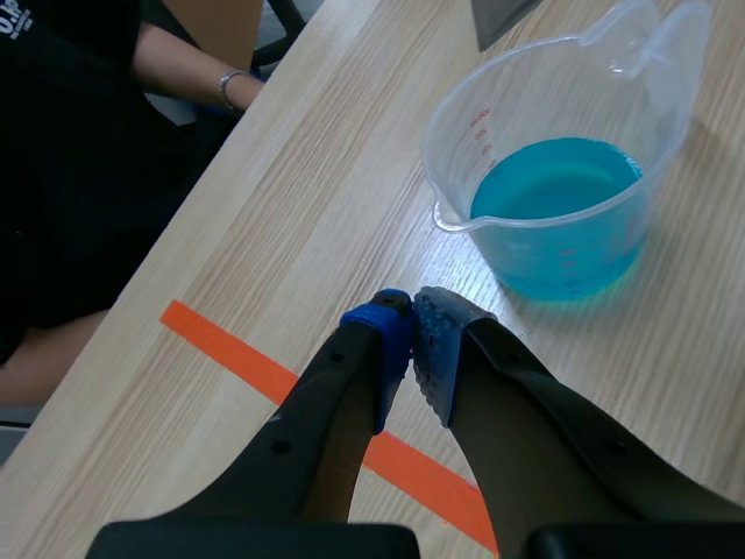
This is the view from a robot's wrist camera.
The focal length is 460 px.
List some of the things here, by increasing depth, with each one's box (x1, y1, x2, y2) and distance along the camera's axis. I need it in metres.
- clear plastic measuring cup: [424, 0, 710, 299], 0.181 m
- orange tape strip: [161, 300, 497, 553], 0.214 m
- blue liquid: [470, 137, 645, 299], 0.230 m
- cardboard box: [164, 0, 263, 70], 1.106 m

